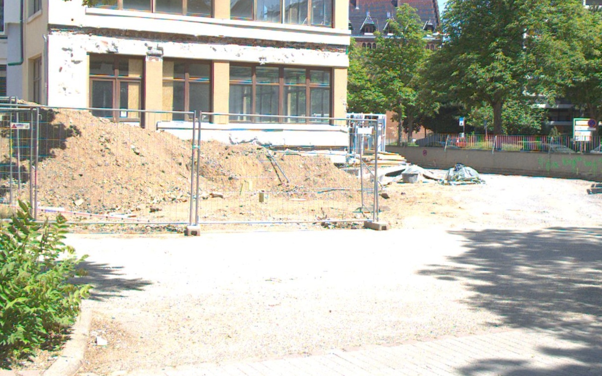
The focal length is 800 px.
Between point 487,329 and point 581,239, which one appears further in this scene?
point 581,239

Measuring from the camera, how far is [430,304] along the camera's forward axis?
793 centimetres

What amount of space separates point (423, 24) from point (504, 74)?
1373 cm

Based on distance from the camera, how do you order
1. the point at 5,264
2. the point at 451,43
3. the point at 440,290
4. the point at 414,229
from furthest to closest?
1. the point at 451,43
2. the point at 414,229
3. the point at 440,290
4. the point at 5,264

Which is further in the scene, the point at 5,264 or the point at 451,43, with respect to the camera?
the point at 451,43

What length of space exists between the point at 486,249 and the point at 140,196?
897 centimetres

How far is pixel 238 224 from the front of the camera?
49.2 ft

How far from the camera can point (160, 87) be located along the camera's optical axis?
108 ft

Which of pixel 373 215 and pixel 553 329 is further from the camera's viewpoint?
pixel 373 215

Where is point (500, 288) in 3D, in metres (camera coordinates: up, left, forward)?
(-1.08, -2.23, 8.93)

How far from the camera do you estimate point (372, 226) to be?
15262 millimetres

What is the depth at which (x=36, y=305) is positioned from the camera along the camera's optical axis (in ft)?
18.7

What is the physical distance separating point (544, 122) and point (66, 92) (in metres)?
57.4

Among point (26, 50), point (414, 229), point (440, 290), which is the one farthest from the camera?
point (26, 50)

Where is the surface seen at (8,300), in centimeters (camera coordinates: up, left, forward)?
(-71, 194, 550)

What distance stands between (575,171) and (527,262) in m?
27.2

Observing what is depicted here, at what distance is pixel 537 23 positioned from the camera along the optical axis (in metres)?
44.4

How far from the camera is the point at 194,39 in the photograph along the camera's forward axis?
110ft

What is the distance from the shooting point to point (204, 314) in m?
7.45

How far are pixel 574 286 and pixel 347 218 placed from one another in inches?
323

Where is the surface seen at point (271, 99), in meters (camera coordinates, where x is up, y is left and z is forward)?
(4.60, 1.62, 43.72)

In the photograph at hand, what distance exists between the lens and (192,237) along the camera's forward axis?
44.2 feet

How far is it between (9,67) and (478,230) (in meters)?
27.5
